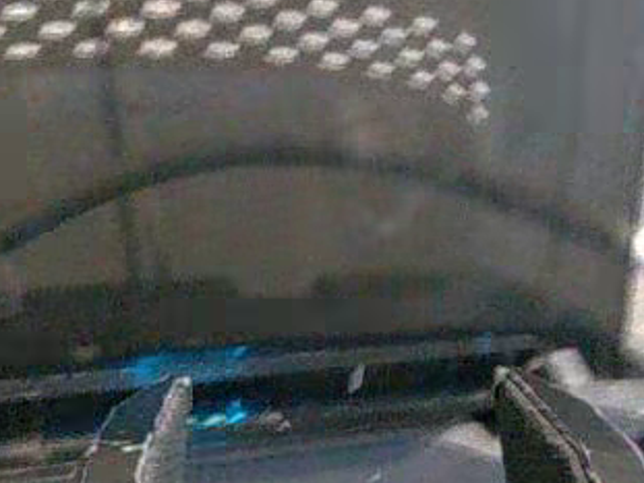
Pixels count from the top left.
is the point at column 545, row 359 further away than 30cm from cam yes
